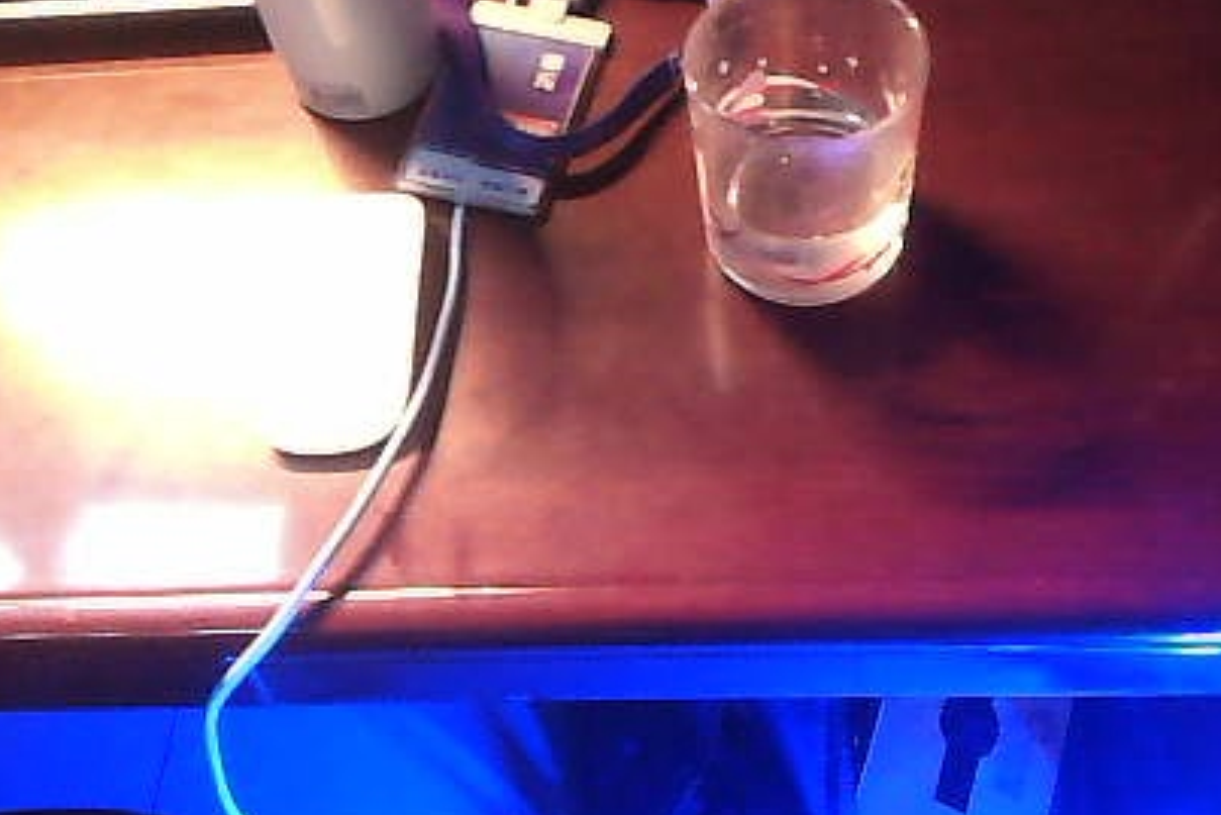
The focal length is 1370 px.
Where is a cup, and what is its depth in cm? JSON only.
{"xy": [807, 71], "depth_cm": 48.8}
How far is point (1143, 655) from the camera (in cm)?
42.7
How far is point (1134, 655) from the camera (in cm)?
42.7
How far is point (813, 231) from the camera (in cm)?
46.3
